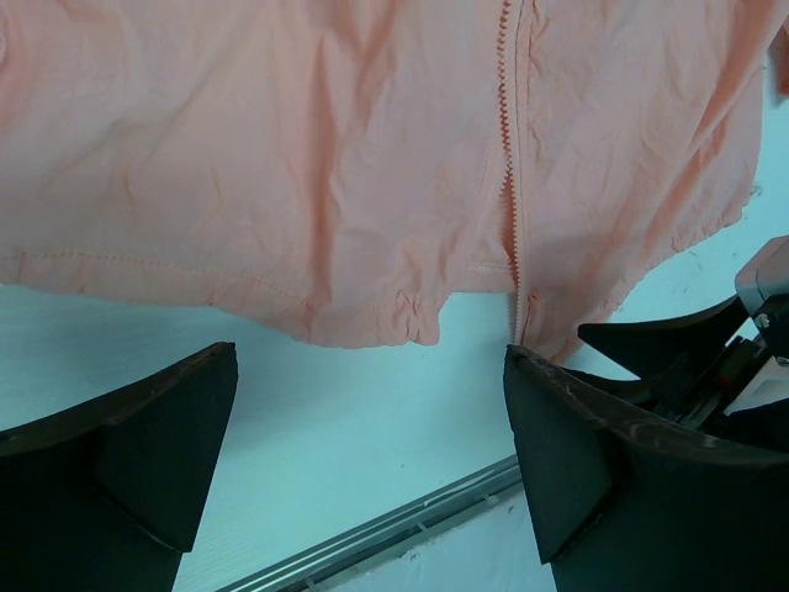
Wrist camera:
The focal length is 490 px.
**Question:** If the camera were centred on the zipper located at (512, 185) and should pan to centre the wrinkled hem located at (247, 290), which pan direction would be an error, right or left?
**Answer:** right

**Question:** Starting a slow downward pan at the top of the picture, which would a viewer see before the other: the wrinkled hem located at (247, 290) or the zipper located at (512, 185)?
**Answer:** the zipper

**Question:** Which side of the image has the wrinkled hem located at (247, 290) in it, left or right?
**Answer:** left

